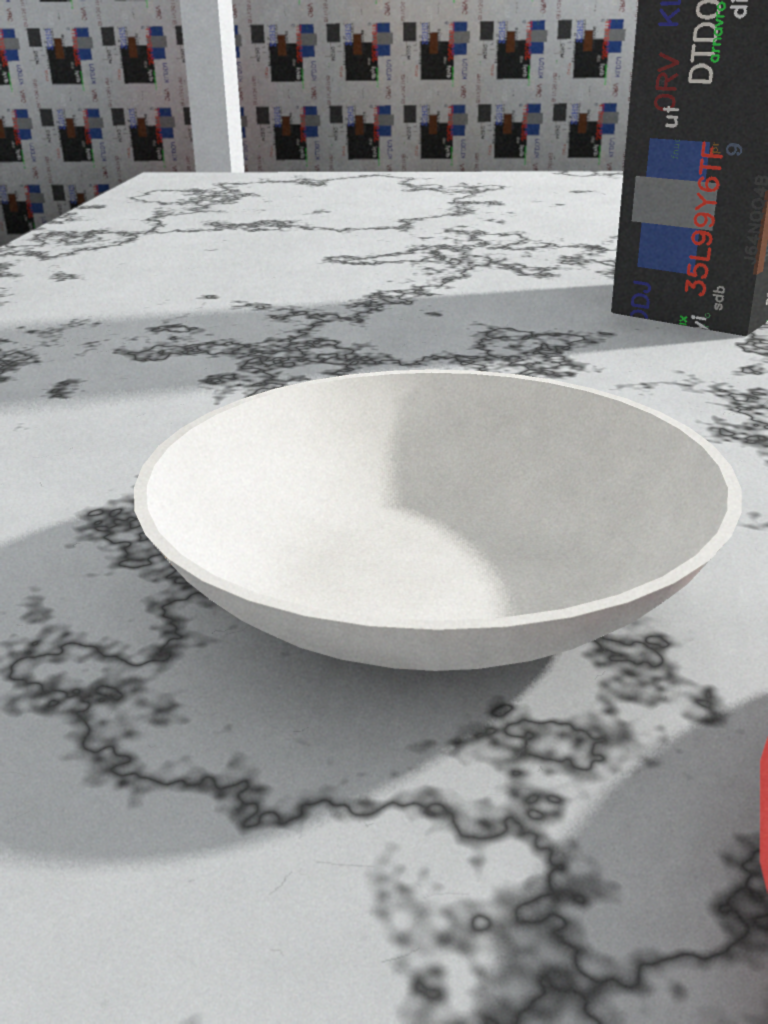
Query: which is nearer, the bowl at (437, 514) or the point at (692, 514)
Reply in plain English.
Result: The point at (692, 514) is closer to the camera.
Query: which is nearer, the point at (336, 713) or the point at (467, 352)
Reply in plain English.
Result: The point at (336, 713) is closer to the camera.
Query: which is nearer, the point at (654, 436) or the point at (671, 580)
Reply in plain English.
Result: The point at (671, 580) is closer to the camera.
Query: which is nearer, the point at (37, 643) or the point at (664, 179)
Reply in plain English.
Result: The point at (37, 643) is closer to the camera.
